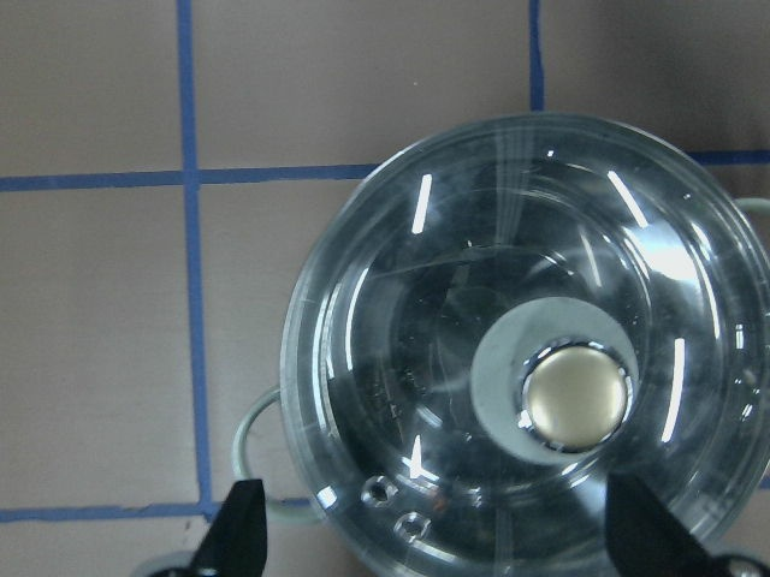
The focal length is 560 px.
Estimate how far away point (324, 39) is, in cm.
38.7
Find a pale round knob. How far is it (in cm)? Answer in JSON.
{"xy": [575, 391], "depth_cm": 20.4}
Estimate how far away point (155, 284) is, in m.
0.40
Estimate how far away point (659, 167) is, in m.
0.27
